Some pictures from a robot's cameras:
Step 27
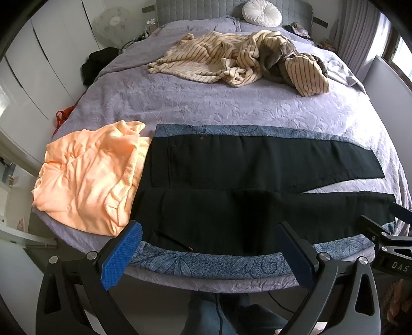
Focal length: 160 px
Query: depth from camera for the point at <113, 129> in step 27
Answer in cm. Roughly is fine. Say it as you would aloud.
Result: Forty-one centimetres.
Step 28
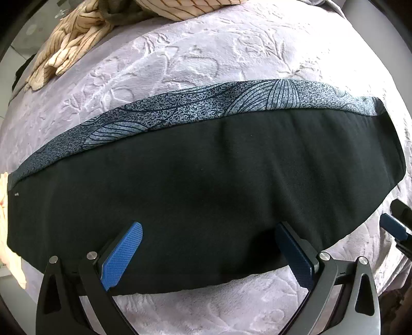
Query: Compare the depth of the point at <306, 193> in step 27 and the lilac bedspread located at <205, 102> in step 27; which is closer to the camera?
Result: The point at <306, 193> in step 27.
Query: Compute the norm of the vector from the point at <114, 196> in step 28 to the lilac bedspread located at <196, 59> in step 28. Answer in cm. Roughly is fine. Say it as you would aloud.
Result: Sixteen centimetres.
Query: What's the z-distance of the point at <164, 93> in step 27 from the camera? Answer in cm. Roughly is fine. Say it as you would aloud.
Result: Fifty-one centimetres.
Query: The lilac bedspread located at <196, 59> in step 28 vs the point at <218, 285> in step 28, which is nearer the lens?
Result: The point at <218, 285> in step 28.
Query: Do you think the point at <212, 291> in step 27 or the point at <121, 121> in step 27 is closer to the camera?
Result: The point at <212, 291> in step 27.
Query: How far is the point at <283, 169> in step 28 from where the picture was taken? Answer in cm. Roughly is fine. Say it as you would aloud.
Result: Twelve centimetres.
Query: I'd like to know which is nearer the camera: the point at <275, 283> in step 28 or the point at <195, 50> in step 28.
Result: The point at <275, 283> in step 28.
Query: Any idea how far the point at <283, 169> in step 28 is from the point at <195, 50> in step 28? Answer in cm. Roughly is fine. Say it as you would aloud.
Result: Sixteen centimetres.
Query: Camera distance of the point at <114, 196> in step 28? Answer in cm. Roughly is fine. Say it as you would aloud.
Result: Twelve centimetres.
